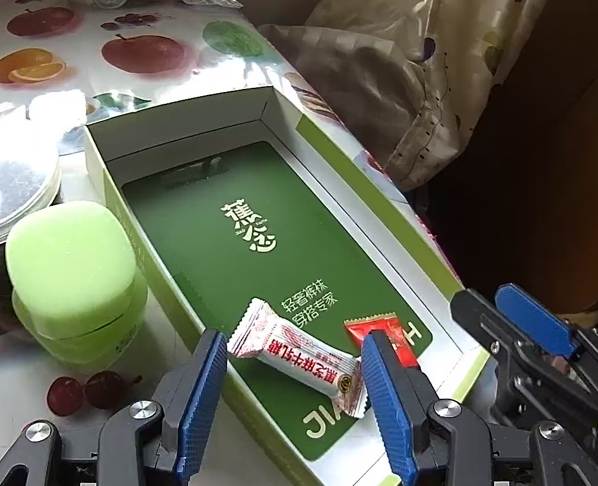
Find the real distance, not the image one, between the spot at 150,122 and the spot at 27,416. Roughly 18.3 cm.
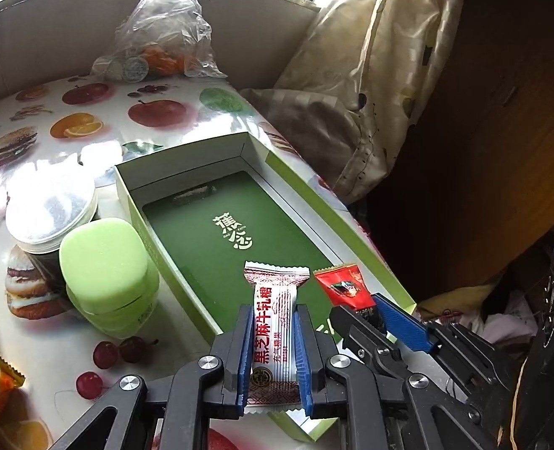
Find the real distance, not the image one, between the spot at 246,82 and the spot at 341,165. Roughly 33.4 cm.
